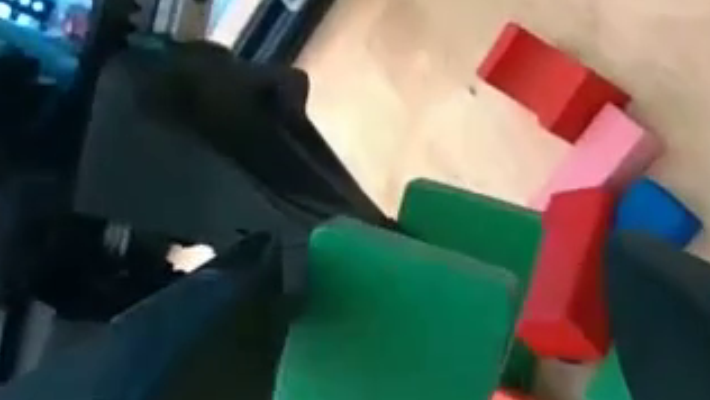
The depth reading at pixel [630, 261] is 9.2 cm.
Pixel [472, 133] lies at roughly 36.7 cm from the camera.
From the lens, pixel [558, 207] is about 28.4 cm away.
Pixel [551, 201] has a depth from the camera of 29.0 cm.
